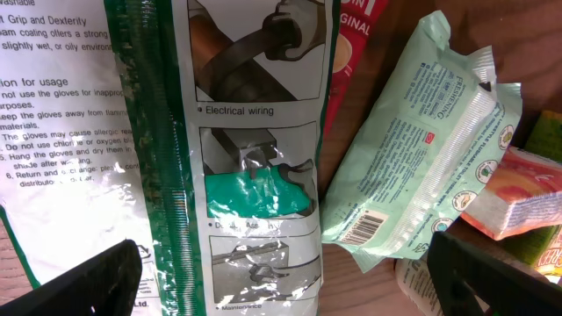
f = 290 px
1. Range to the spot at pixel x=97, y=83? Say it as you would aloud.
ninety-five millimetres
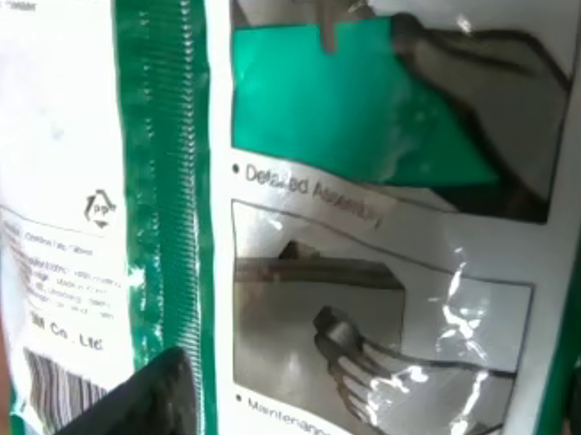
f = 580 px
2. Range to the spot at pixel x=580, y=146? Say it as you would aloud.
sixty-six millimetres
